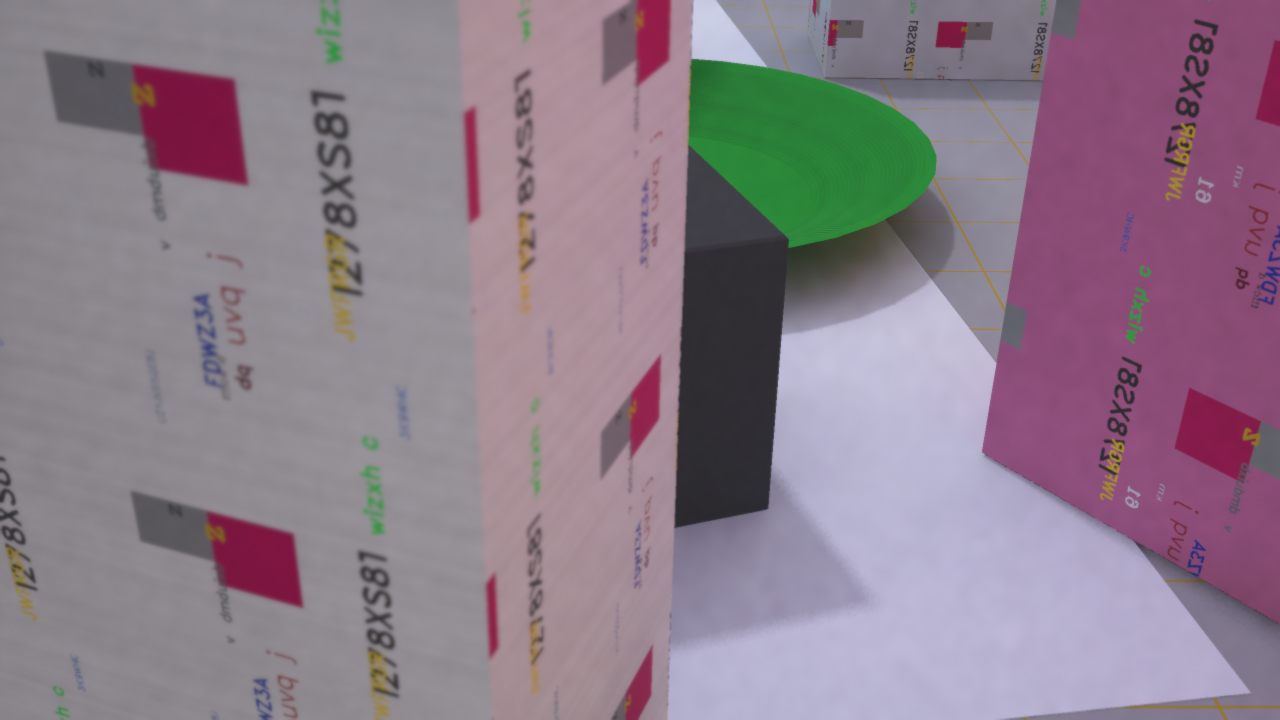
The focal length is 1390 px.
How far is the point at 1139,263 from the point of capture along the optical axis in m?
0.273

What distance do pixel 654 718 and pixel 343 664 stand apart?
0.268ft

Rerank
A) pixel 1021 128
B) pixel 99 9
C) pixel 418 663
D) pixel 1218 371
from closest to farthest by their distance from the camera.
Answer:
pixel 99 9
pixel 418 663
pixel 1218 371
pixel 1021 128

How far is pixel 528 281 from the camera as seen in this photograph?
0.148 m

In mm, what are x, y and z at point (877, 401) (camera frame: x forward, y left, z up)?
(344, -59, -10)

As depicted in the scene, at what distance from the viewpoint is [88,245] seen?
0.151m

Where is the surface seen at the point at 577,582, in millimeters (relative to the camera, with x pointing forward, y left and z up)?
(183, 8, -29)

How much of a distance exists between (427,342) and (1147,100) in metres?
0.175

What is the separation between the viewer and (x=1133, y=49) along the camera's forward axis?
0.855 ft

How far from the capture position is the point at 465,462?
145 mm

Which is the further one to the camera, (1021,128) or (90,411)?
(1021,128)

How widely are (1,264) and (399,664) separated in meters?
0.064

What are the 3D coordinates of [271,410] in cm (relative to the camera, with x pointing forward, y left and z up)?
(15.2, 4.0, -0.6)

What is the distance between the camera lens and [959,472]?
0.317 m

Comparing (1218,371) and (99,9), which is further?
(1218,371)

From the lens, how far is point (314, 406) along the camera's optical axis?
0.490 feet

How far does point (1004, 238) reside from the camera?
432mm

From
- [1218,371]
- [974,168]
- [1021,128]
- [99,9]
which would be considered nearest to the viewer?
[99,9]

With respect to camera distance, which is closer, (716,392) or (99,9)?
(99,9)

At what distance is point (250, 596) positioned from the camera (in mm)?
168

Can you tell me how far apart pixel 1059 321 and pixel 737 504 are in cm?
7.9
